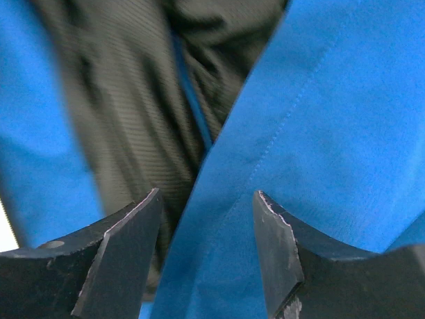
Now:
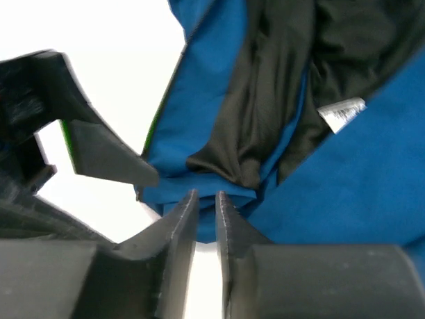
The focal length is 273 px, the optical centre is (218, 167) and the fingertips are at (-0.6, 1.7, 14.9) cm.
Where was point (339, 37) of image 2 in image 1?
[210, 2]
